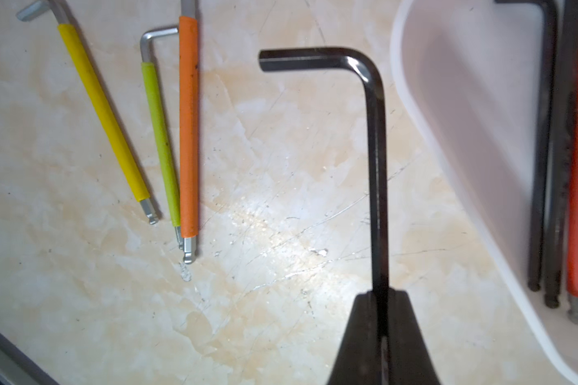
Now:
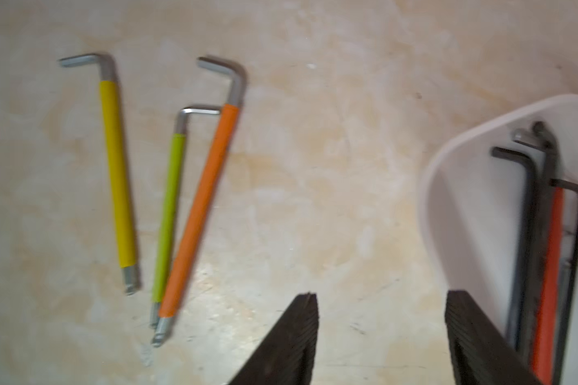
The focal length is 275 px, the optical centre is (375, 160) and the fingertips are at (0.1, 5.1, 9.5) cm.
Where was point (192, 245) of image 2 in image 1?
[192, 170]
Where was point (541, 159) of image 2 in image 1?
out of view
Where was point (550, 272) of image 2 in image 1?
out of view
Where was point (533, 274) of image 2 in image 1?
[558, 136]
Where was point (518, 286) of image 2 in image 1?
[541, 157]
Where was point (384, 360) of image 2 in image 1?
[402, 248]
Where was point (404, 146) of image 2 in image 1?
[386, 18]
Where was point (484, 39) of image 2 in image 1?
out of view
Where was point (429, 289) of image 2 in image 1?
[437, 172]
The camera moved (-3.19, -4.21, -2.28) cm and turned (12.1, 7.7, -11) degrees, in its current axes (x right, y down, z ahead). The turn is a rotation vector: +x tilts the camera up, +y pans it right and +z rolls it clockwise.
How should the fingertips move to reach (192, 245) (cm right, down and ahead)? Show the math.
In image 1: (192, 170)
Lens distortion: small
With the camera's turn undone = (192, 170) rotated by (-12.1, -7.7, 11) degrees = (125, 189)
Shift in x = 125 - 192 = -67 px
Pixels from centre = 125 - 375 = -250 px
Depth = (focal length * move right - pixels from centre * move ahead) / shift = (275 * (-3.19) - (-250) * (-2.28)) / (-67) = (-877.25 - 570) / (-67) = -1447.25 / (-67) = 21.6 cm
Right of the camera ~ -14.4 cm
Down from the camera ~ 6.3 cm
From the fingertips = (right, down, depth) - fingertips = (-14.4, 6.3, 21.6) - (0.1, 5.1, 9.5) = (-14.5, 1.2, 12.1) cm
Would closing now pinch that exact spot? no
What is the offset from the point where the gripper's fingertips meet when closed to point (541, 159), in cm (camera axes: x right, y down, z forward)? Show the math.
In image 1: out of view, so can't triangulate
Estimated depth ~ 24.7 cm
Right of the camera = (x - centre x) * depth / focal length = (541 - 375) * 24.7 / 275 = 14.9 cm
Down from the camera = (y - centre y) * depth / focal length = (159 - 160) * 24.7 / 275 = -0.1 cm
From the fingertips = (right, down, depth) - fingertips = (14.9, -0.1, 24.7) - (0.1, 5.1, 9.5) = (14.8, -5.2, 15.2) cm
Would closing now pinch that exact spot? no
